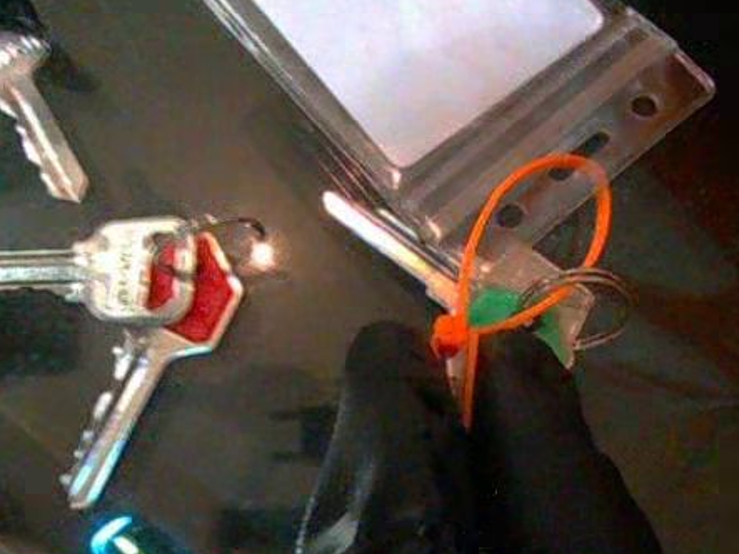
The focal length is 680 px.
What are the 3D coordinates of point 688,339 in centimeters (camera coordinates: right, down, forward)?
(5.7, 1.1, 11.7)

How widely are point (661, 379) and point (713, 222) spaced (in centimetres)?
3.0

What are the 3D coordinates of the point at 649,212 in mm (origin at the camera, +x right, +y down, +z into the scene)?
(51, -12, 120)

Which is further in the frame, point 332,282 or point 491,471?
point 332,282

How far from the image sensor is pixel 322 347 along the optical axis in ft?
0.408

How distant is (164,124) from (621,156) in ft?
0.276

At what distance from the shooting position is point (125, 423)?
0.122m

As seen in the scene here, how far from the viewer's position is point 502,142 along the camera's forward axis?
116mm

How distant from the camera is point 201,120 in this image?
12.9 centimetres

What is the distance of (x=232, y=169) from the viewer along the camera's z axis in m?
0.128

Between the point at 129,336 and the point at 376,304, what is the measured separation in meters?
0.044

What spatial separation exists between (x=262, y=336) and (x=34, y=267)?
40 millimetres

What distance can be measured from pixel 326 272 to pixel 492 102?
4.2cm

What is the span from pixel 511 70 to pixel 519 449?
73 millimetres

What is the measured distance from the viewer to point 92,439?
0.405 ft

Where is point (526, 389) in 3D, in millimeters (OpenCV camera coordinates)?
(18, 13, 76)

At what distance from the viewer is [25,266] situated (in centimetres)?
11.8

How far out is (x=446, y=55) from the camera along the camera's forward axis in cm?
11.7

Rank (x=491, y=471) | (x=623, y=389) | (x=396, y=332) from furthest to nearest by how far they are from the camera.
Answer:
1. (x=623, y=389)
2. (x=396, y=332)
3. (x=491, y=471)

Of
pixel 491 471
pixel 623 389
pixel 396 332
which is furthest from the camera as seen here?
pixel 623 389

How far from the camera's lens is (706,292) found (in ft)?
0.386

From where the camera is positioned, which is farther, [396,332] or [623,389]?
[623,389]
